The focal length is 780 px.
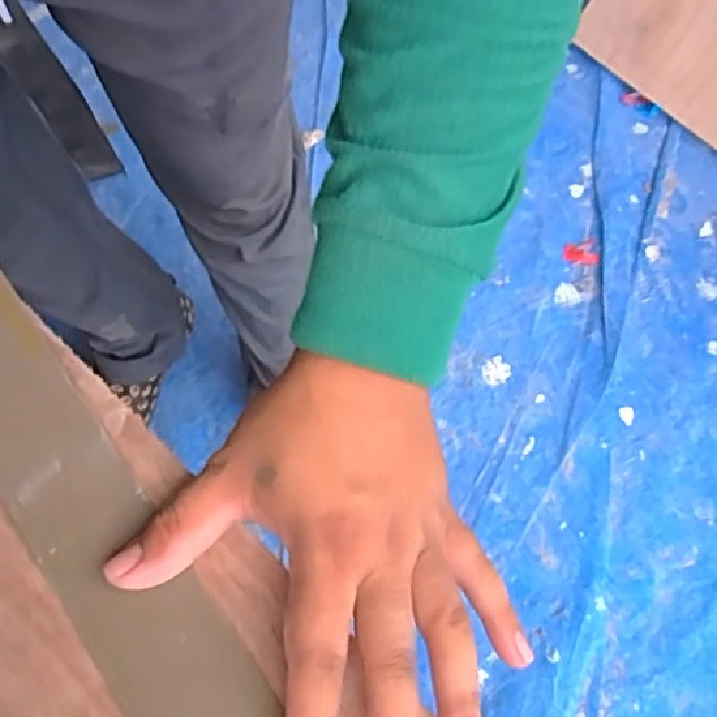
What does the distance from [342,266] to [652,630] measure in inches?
30.82

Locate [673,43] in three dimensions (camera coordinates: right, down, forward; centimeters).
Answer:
(52.4, -52.1, 127.6)

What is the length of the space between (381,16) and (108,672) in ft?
0.88

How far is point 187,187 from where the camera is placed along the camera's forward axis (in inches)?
26.70

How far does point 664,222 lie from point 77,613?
111.0 centimetres

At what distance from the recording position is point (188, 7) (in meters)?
0.51

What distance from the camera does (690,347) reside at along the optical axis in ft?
3.58

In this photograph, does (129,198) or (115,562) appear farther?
(129,198)

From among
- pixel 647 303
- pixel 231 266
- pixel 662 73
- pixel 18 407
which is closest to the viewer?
pixel 18 407

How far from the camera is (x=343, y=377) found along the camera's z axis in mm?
301

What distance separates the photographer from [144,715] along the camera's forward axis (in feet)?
0.94

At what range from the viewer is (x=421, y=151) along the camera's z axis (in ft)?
0.96

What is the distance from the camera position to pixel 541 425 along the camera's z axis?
103.1cm

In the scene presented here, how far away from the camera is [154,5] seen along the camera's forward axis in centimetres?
50.5

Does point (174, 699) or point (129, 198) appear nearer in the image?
point (174, 699)

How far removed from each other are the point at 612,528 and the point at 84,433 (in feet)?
2.57

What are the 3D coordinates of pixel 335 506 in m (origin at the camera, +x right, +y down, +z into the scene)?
(-0.008, 0.055, 0.286)

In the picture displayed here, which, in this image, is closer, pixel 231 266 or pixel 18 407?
pixel 18 407

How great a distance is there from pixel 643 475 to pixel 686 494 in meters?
0.06

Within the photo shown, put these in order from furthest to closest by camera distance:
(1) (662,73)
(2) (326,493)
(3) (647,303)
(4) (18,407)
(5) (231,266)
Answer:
1. (1) (662,73)
2. (3) (647,303)
3. (5) (231,266)
4. (4) (18,407)
5. (2) (326,493)

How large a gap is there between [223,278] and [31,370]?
1.518 feet

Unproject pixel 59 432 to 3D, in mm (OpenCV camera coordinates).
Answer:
(-128, 32, 340)

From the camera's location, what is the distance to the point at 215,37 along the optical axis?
1.766 feet
